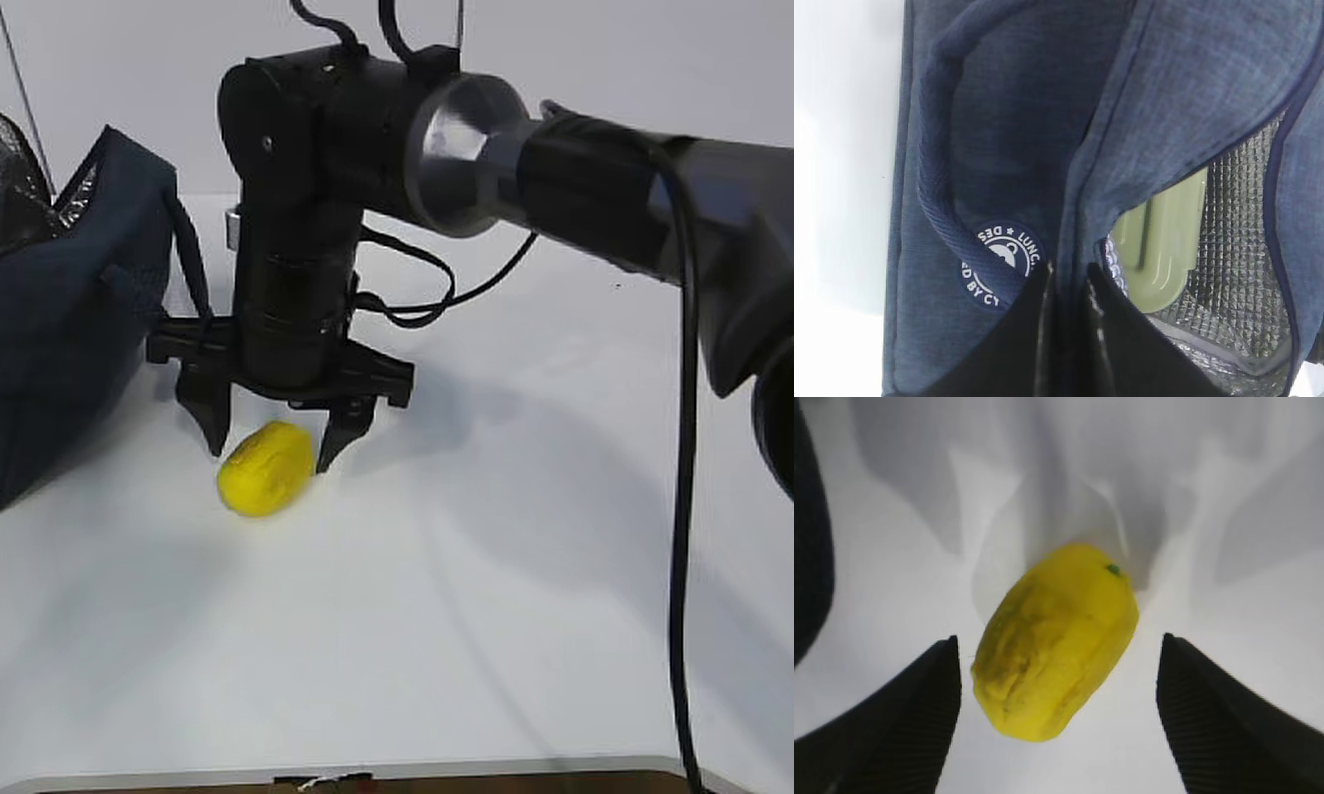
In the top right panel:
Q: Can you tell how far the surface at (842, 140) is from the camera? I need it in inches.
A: 8.7 inches
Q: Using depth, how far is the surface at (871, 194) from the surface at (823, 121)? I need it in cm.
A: 4.5 centimeters
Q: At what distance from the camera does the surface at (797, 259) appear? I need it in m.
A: 0.212 meters
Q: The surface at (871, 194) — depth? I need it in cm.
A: 23.1 centimeters
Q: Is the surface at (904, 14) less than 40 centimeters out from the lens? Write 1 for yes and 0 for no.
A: 1
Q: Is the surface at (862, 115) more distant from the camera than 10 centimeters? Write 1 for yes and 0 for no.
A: 1
